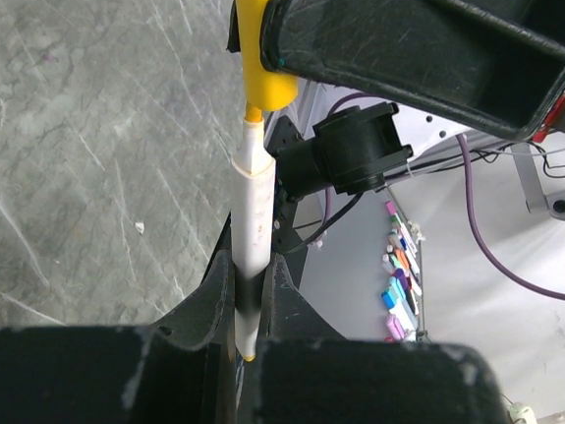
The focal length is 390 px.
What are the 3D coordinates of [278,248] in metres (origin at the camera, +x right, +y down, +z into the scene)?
(-0.004, 0.040, 0.422)

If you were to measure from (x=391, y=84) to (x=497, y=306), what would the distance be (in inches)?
51.40

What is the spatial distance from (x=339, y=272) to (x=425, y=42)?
1.575ft

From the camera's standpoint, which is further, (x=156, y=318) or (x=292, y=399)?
(x=156, y=318)

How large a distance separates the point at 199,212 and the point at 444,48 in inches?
11.42

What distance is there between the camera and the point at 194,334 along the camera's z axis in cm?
7.1

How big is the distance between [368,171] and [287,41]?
0.33 m

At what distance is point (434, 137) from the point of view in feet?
1.28

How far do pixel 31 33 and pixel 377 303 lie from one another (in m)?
0.57

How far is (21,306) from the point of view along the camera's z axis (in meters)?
0.21

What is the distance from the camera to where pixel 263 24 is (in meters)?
0.07

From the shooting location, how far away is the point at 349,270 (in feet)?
1.90

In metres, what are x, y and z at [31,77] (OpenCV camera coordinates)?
(-0.171, -0.092, 0.256)

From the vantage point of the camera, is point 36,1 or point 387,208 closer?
point 36,1

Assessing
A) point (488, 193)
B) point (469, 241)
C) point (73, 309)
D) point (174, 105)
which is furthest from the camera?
point (469, 241)

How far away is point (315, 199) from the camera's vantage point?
54.7 cm

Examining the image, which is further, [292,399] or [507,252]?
[507,252]

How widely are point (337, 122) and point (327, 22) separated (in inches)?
12.72

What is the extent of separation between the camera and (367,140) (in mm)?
383

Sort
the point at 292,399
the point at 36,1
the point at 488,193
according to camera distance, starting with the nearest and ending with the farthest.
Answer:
1. the point at 292,399
2. the point at 36,1
3. the point at 488,193

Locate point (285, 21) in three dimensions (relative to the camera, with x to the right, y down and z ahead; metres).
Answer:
(0.001, -0.035, 0.070)

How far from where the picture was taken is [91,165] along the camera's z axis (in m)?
0.28

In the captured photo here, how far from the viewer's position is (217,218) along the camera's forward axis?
37.2 cm
